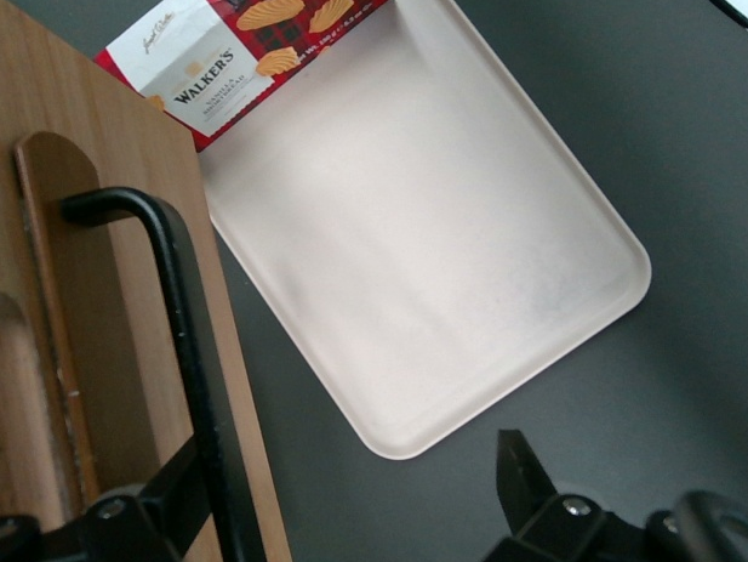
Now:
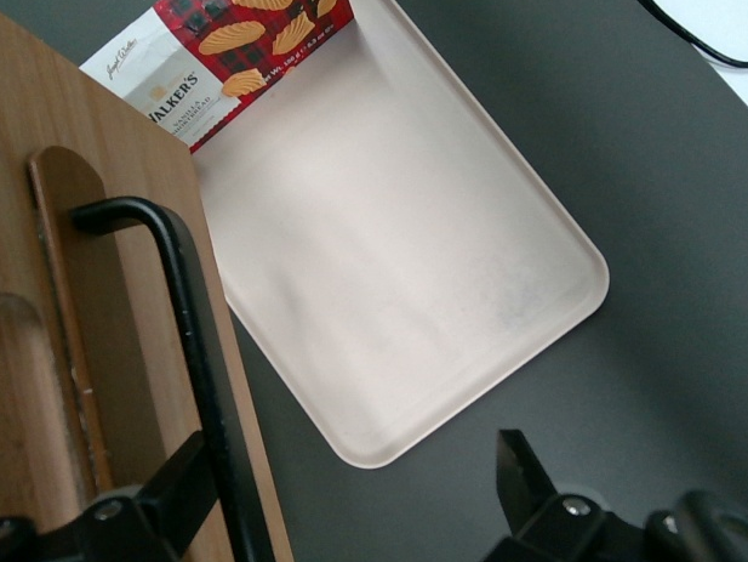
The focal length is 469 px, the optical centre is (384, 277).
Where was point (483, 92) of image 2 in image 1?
[524, 77]
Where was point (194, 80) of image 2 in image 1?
[230, 57]
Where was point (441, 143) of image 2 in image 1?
[480, 129]
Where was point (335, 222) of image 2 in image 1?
[368, 208]
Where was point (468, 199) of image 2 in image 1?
[506, 187]
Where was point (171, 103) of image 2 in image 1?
[206, 80]
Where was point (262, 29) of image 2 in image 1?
[301, 5]
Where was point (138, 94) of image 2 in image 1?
[174, 69]
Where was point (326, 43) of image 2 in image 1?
[364, 21]
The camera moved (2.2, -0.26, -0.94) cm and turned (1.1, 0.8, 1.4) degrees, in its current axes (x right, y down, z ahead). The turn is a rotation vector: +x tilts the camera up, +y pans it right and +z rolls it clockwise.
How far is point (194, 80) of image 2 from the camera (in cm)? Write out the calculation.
Same point in image 1: (230, 57)
Lens distortion: small
Without the rotation = (230, 57) rotated by (-1.1, -0.8, -1.4) degrees = (219, 71)
Disparity in x = 219 - 194 = 25 px
Pixels from centre = 219 - 384 = -165 px
Depth = (focal length * move right - pixels from centre * move ahead) / disparity = (469 * 2.2 - (-165) * (-0.94)) / 25 = (1031.8 - 155.1) / 25 = 876.7 / 25 = 35.1 cm
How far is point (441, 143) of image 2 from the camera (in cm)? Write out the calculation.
Same point in image 1: (480, 129)
Lens distortion: small
Without the rotation = (480, 129) rotated by (-1.1, -0.8, -1.4) degrees = (469, 137)
Disparity in x = 469 - 441 = 28 px
Pixels from centre = 469 - 384 = 85 px
Depth = (focal length * move right - pixels from centre * move ahead) / disparity = (469 * 2.2 - 85 * (-0.94)) / 28 = (1031.8 - (-79.9)) / 28 = 1111.7 / 28 = 39.7 cm
